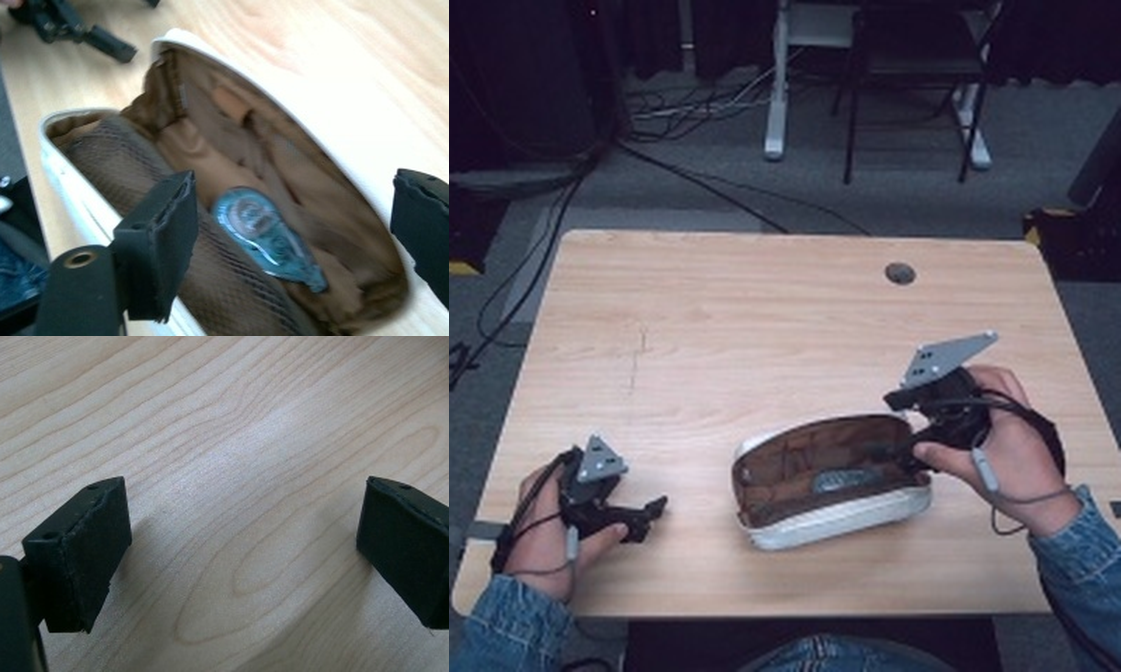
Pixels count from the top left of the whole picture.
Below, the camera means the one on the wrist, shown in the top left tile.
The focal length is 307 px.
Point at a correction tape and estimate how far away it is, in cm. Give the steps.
Position in the image: (269, 237)
Endpoints: (226, 193), (321, 291)
Size in the image = √((321 - 226)² + (291 - 193)²) = 136 px
Actual size ≈ 9.1 cm
Distance from the camera = focal length × actual size / size in the image = 307 × 9.1 / 136 = 20.5 cm
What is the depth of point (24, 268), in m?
0.253
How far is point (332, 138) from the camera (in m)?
0.261
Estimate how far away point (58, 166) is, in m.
0.159
